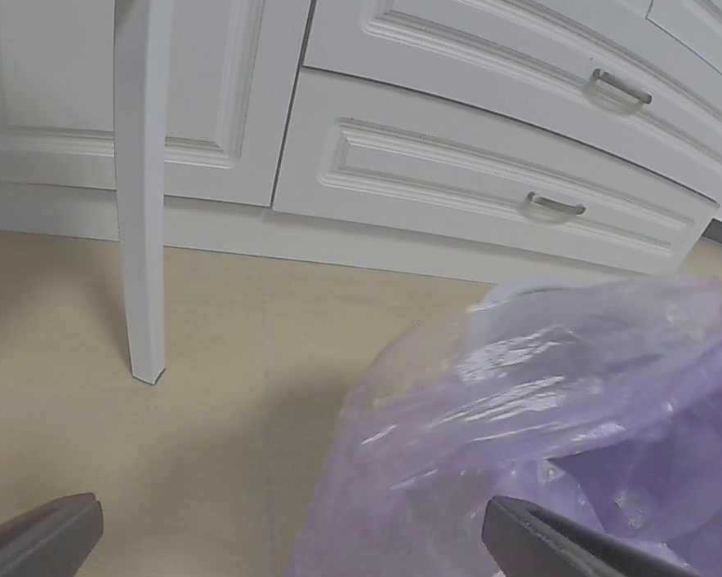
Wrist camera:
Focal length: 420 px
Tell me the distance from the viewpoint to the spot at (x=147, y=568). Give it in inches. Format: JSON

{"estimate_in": 9.9}

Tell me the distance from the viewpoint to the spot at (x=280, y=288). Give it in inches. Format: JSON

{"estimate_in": 21.3}

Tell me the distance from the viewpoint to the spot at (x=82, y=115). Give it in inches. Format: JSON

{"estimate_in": 15.1}

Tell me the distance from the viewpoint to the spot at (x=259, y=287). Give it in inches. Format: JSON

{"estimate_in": 20.9}

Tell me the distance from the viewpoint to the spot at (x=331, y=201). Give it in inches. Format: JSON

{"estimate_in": 21.0}

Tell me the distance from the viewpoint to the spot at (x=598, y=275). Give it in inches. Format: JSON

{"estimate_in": 29.5}

